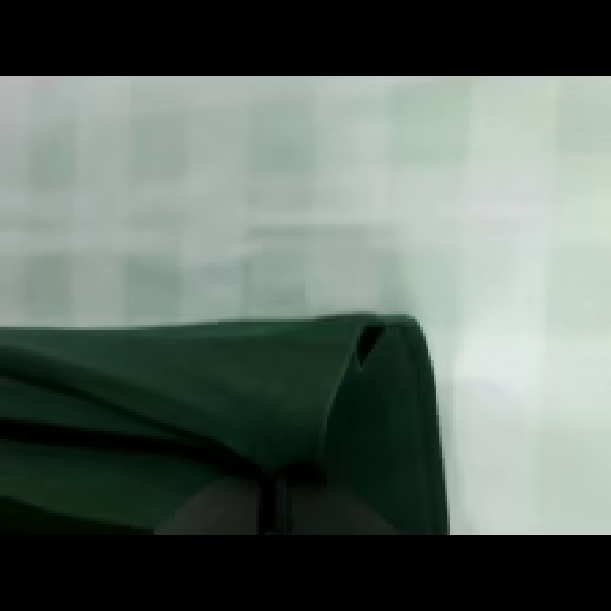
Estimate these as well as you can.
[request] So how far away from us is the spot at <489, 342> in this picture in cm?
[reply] 29.3 cm.
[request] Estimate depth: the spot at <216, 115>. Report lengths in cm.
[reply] 34.0 cm.
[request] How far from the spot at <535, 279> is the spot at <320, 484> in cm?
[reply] 17.9 cm.
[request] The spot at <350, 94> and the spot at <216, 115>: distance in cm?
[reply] 7.4 cm.
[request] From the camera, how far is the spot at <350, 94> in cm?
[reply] 31.3 cm.
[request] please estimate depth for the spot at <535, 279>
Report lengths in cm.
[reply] 28.5 cm.
